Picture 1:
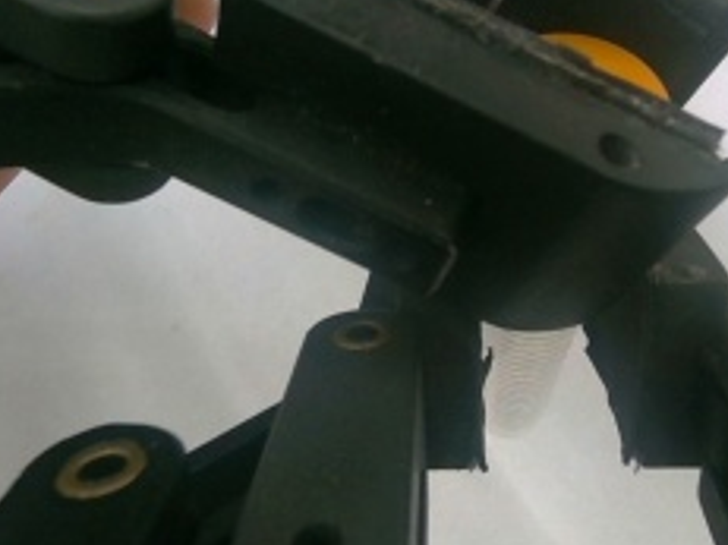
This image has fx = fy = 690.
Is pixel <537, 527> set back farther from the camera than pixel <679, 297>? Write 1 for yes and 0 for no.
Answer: 1
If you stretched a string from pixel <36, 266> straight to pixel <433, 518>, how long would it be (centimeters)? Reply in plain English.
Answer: The vector from pixel <36, 266> to pixel <433, 518> has a length of 16.2cm.
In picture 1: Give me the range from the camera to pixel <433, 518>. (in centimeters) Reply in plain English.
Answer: The depth of pixel <433, 518> is 18.5cm.
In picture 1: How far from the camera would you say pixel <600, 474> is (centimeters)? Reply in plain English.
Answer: Pixel <600, 474> is at a depth of 18.3cm.
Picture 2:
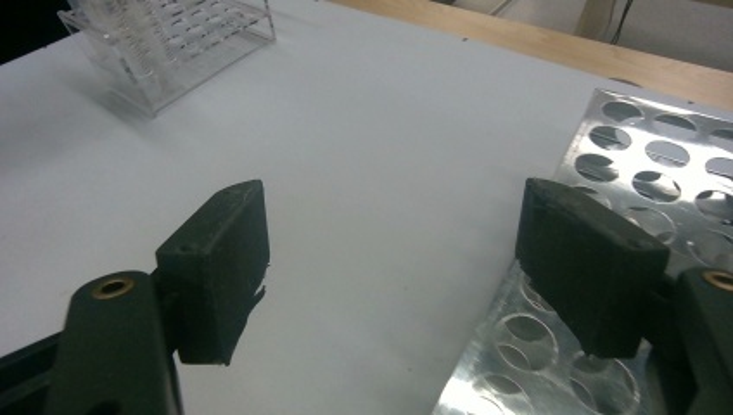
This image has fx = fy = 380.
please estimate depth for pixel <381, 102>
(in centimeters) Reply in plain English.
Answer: The camera's distance to pixel <381, 102> comes out to 32.5cm.
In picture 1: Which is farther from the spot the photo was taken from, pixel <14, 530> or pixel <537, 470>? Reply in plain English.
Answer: Between pixel <14, 530> and pixel <537, 470>, the one lying at greater depth is pixel <537, 470>.
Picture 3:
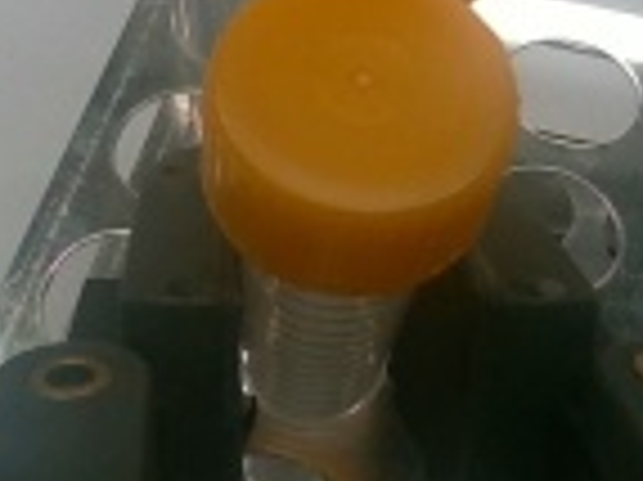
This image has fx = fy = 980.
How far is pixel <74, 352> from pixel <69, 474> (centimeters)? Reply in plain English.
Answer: Going straight from pixel <74, 352> to pixel <69, 474> covers 1.5cm.
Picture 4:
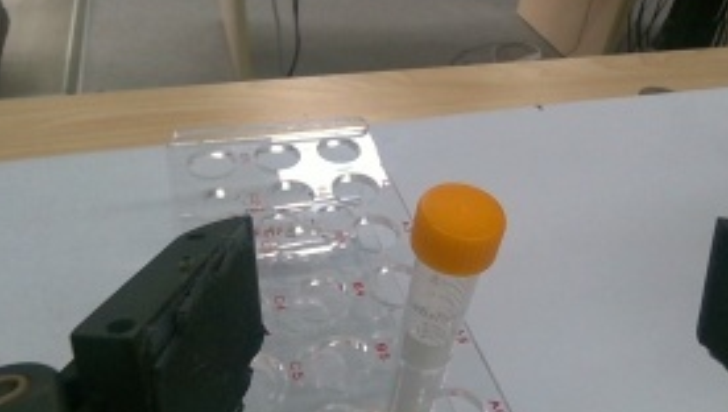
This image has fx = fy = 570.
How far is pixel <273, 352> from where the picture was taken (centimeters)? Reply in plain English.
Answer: As far as I can tell, pixel <273, 352> is 15.7cm from the camera.
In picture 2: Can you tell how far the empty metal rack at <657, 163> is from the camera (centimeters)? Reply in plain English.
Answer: The empty metal rack at <657, 163> appears at a camera distance of 16.7cm.
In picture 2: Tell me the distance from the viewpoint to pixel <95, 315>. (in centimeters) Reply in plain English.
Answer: The camera sees pixel <95, 315> at a depth of 6.0cm.
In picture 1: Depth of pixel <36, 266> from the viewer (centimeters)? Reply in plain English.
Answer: The depth of pixel <36, 266> is 25.7cm.
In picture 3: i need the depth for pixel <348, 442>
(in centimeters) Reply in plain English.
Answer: Relative to the camera, pixel <348, 442> sits at a depth of 9.3cm.
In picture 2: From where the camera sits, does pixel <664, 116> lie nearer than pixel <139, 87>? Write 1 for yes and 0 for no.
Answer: 1
